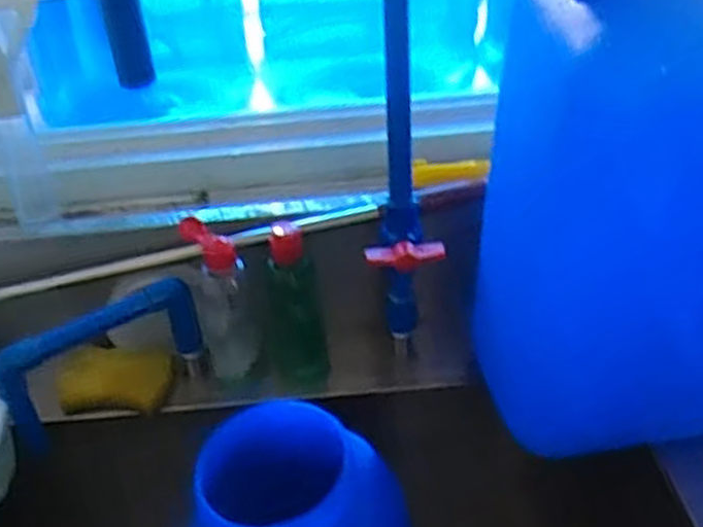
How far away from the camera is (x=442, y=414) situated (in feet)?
3.680

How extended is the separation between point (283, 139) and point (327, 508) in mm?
387

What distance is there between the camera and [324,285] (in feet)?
2.593

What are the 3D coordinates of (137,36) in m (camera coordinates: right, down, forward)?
(-0.108, -0.114, 0.398)

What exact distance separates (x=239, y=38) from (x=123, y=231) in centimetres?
33.1

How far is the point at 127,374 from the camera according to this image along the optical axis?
75.2cm

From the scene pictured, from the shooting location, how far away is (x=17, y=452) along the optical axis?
0.708m

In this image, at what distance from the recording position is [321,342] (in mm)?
765

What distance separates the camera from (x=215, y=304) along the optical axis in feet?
2.414

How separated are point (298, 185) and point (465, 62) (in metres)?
0.265

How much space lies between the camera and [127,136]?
78.3 cm

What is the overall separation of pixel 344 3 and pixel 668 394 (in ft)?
1.848

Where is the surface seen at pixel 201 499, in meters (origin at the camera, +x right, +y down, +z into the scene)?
(-0.105, 0.166, 0.559)

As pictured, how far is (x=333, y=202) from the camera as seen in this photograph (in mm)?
741

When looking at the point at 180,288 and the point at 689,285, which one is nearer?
the point at 689,285

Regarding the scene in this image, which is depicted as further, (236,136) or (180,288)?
(236,136)

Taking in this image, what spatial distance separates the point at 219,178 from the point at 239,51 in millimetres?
228

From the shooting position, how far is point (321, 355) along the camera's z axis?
0.771 m

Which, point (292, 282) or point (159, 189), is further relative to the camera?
point (159, 189)

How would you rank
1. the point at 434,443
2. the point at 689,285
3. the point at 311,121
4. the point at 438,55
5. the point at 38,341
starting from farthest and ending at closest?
the point at 434,443 → the point at 438,55 → the point at 311,121 → the point at 38,341 → the point at 689,285

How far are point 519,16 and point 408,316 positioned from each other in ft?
1.044

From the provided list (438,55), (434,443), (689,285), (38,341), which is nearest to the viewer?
(689,285)

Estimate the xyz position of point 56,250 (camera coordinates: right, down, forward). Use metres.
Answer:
(-0.273, -0.012, 0.729)
